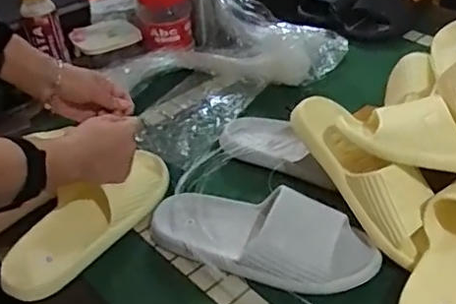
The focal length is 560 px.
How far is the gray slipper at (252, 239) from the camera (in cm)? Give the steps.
Edge pixels: (163, 199), (380, 269)
True span parallel to the image plane: about 26.3 cm
Span in pixels = sqrt((380 - 163)^2 + (269 - 199)^2) = 228 px
Depth = focal length * true span / span in pixels = 560 * 26.3 / 228 = 64.6 cm
